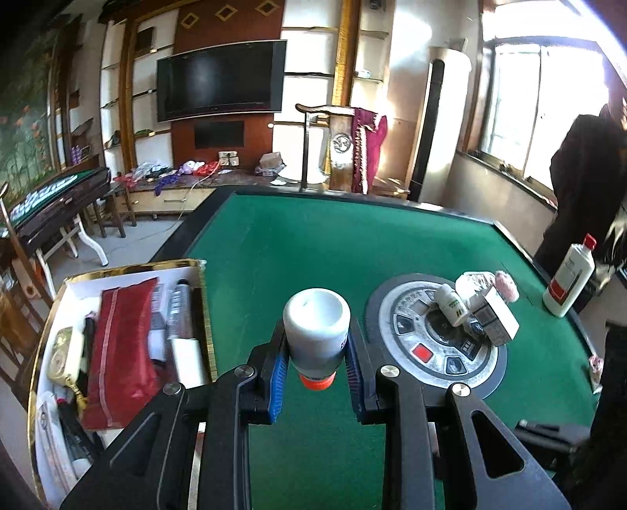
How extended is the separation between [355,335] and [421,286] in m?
0.298

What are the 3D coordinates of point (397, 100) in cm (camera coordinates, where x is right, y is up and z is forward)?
(72.6, 144.4, 165.3)

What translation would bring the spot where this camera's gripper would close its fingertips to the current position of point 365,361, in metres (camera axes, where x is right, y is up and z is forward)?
(0.020, -0.002, -0.045)

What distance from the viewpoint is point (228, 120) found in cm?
178.2

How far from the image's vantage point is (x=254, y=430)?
0.583 feet

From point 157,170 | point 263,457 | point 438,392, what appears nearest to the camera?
point 438,392

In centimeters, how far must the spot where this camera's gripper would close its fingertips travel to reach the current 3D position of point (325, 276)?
23.1

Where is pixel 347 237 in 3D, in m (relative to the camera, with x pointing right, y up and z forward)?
(0.063, 0.053, 0.455)

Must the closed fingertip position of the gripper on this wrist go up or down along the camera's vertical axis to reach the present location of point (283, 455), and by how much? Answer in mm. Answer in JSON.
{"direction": "down", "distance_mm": 132}

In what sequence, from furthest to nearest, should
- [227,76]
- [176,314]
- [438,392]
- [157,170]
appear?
[157,170]
[227,76]
[176,314]
[438,392]

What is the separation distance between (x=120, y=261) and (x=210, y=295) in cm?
171.2

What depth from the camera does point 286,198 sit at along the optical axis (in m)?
0.579

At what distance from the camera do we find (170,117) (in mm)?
1620

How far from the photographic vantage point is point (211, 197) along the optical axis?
1.796ft

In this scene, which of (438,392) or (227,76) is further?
(227,76)

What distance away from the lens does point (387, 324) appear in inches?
11.60

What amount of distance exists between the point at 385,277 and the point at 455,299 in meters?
0.118

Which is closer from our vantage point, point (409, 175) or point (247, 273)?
point (247, 273)

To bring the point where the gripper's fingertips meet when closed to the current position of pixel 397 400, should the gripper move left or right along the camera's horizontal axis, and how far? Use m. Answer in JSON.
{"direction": "right", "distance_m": 0.026}

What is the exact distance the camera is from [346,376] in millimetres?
234

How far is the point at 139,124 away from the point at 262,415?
2.822m

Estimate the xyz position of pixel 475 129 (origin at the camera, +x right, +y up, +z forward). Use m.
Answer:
(1.334, 1.131, 1.429)

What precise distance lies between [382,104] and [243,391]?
7.288 ft

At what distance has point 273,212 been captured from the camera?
1.684 feet

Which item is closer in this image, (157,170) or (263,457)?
(263,457)

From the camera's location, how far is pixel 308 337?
0.089m

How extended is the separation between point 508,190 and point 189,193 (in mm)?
2451
